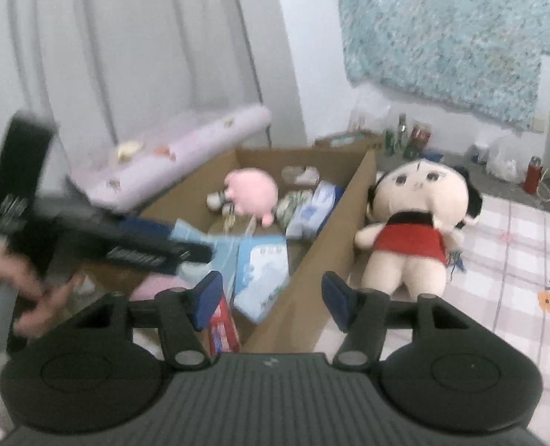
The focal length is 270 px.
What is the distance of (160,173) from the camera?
81.0cm

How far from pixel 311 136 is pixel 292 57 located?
468 mm

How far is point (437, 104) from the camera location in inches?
54.00

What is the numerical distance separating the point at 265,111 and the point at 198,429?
3.956 ft

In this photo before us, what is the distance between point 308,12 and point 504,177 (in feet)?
4.68

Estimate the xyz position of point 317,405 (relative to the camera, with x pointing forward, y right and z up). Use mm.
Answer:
(45, 8, -36)

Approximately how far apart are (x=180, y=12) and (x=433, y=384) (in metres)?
1.59

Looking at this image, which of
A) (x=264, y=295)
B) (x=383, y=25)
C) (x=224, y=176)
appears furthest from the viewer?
(x=383, y=25)

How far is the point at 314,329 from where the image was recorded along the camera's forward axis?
27.1cm

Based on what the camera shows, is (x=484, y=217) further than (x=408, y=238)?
Yes

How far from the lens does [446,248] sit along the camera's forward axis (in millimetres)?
275

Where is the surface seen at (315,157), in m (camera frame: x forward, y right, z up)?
(0.479, 0.072, 0.117)

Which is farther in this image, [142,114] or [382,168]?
[382,168]

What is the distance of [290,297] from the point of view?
0.21m

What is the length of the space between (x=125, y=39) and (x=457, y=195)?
144.9 centimetres

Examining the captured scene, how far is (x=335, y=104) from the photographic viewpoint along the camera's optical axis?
1601mm

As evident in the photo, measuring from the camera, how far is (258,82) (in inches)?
58.15

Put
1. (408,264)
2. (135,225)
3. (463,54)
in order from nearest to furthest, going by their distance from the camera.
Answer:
1. (135,225)
2. (408,264)
3. (463,54)

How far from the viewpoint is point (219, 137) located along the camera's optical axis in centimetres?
97.0

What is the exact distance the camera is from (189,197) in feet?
1.55

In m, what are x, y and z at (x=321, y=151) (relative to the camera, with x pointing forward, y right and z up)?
(0.469, 0.083, 0.125)

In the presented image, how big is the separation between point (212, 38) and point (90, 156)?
34.26 inches

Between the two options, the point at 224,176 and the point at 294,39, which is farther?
the point at 294,39
